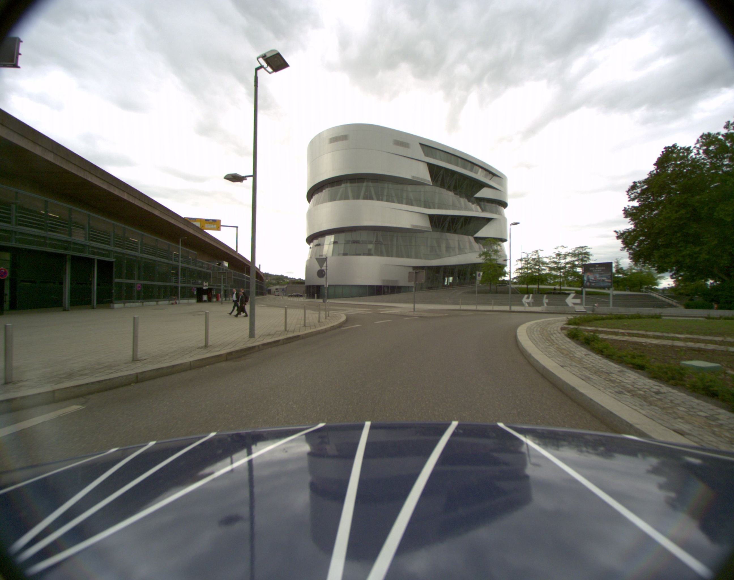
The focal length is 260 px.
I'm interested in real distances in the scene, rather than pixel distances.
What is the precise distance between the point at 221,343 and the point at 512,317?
16.8 meters

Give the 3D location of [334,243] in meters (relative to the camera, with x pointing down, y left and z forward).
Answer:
(-13.65, 9.38, 70.80)

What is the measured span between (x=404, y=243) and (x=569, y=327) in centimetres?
6503

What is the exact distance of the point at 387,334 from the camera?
9620 millimetres

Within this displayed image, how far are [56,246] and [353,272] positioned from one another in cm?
5459

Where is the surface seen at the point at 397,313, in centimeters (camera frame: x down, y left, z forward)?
(161, -220, 1980)

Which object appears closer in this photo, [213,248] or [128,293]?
[128,293]

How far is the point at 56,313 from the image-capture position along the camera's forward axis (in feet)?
56.6

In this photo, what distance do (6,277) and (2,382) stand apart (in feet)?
58.4

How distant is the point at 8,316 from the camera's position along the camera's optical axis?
15.0m

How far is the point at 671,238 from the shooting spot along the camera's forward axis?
3463 cm

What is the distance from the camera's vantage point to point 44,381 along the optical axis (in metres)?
4.44

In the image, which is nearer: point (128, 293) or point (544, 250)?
point (128, 293)

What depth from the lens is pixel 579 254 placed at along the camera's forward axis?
55.7m

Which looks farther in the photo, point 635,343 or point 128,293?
point 128,293

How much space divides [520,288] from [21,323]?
265 ft

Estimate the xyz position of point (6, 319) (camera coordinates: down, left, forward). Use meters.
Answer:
(1.44, 19.53, 13.92)

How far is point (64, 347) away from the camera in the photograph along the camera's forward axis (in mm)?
7341

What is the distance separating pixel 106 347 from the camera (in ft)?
24.1

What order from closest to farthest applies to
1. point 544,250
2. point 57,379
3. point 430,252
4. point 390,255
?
point 57,379
point 544,250
point 390,255
point 430,252

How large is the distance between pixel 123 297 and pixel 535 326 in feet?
99.6

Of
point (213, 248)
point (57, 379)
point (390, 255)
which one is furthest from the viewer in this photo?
point (390, 255)

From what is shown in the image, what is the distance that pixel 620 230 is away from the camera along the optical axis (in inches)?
1556
